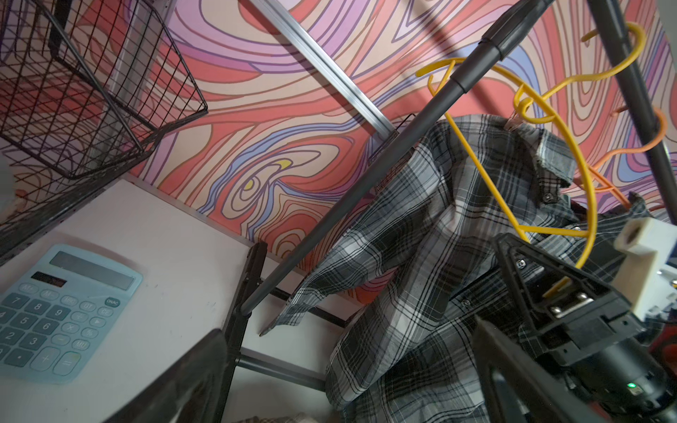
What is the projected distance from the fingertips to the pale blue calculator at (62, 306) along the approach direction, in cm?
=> 16.8 centimetres
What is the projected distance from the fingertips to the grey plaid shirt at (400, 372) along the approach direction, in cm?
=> 19.3 centimetres
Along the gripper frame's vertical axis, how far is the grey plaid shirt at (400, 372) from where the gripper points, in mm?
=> 351 millimetres down
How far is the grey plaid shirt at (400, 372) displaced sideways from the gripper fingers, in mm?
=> 110 millimetres right
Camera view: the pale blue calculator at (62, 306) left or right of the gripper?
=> left
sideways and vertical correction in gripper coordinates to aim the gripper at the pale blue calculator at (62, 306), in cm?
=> 37.7 centimetres left, 16.8 centimetres down
